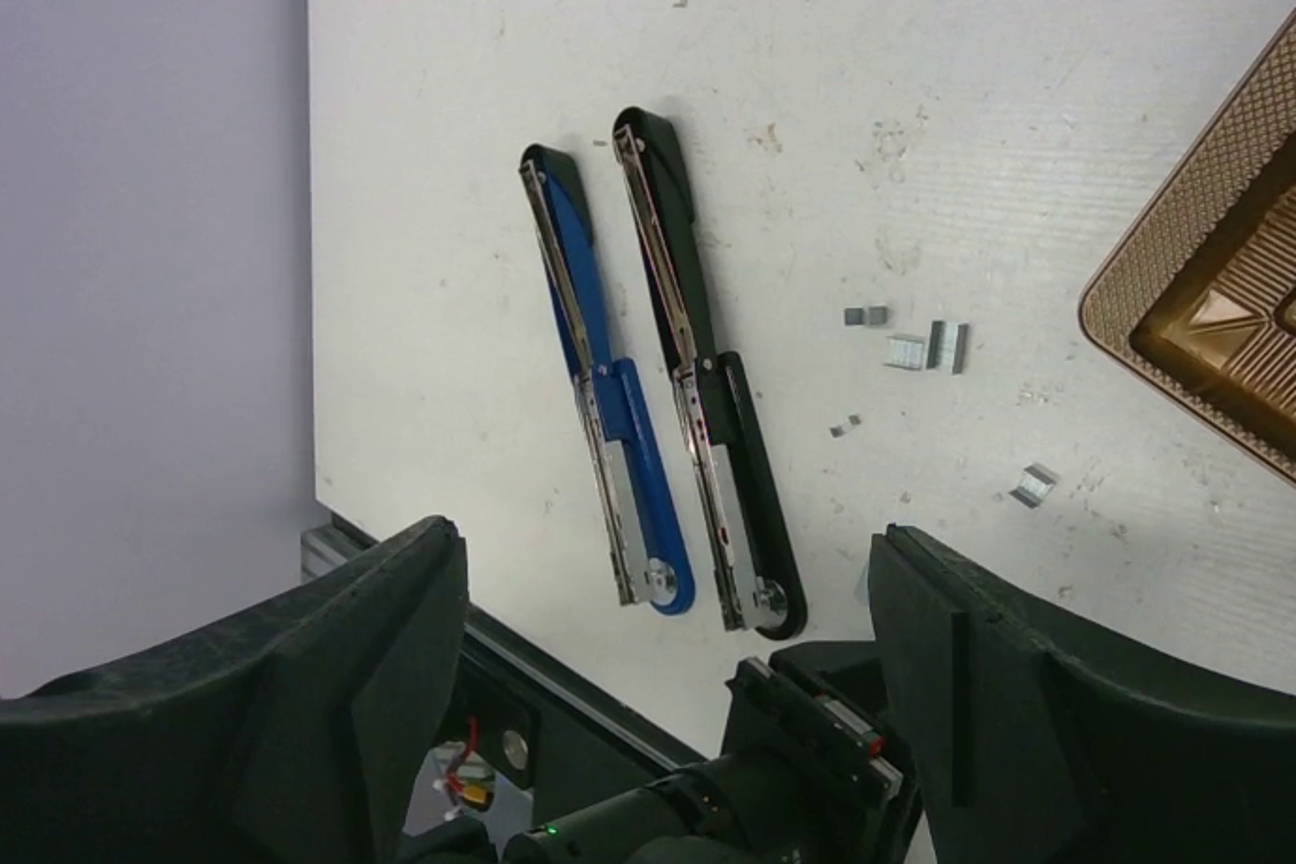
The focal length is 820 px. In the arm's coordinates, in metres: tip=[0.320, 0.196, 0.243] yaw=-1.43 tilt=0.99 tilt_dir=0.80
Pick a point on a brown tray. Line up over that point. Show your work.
Brown tray: at (1283, 299)
Going straight down, the gripper lands at: (1081, 410)
Gap right in the image ≈ 0.063 m
Gap up in the image ≈ 0.043 m
Image right, in the arm's axes = (cos(yaw), sin(yaw)) = (cos(-1.43), sin(-1.43)) = (0.140, -0.990)
Image up, in the arm's axes = (-sin(yaw), cos(yaw)) = (0.990, 0.140)
Move = gap right · image right + gap up · image up = 0.063 · (0.140, -0.990) + 0.043 · (0.990, 0.140) = (0.051, -0.056) m
New position = tip + move = (0.320, 0.196) + (0.051, -0.056) = (0.371, 0.140) m
Length of the move = √(0.051² + (-0.056)²) = 0.076 m
Lined up already (within 0.02 m)? 0.076 ≥ 0.02, so no
